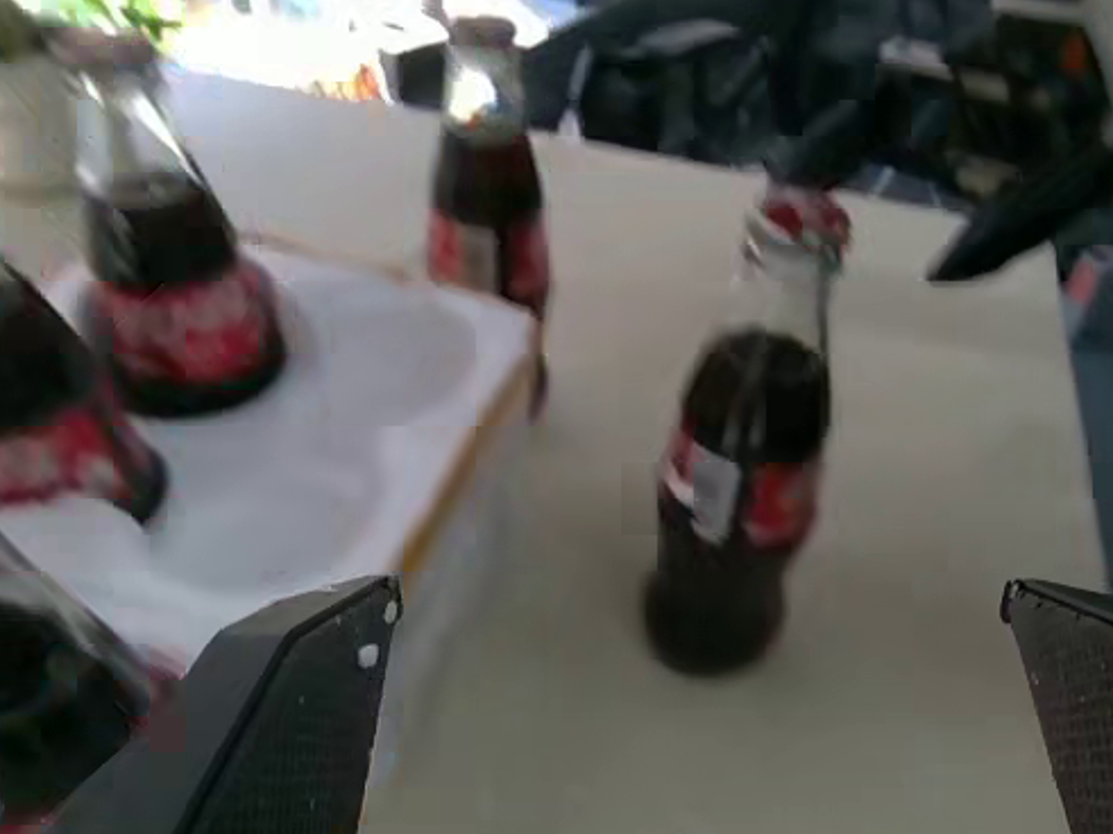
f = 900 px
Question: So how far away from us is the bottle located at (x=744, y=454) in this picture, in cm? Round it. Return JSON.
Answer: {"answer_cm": 28}

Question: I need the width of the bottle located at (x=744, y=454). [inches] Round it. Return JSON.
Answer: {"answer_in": 2}

